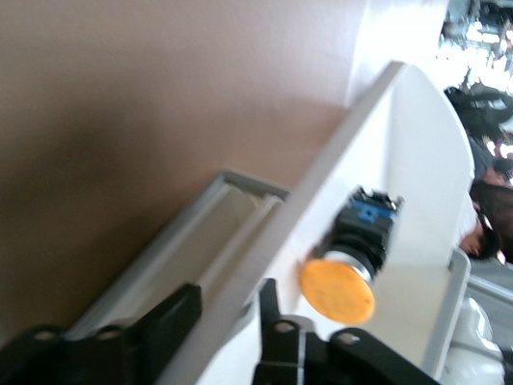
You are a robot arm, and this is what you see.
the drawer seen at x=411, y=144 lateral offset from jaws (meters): 0.136 right
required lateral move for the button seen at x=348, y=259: right
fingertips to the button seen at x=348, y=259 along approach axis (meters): 0.044
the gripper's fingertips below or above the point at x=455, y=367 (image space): above
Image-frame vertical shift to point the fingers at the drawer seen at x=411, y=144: up
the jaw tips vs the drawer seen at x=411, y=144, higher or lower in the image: lower
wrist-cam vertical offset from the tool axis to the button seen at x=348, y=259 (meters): 0.002 up
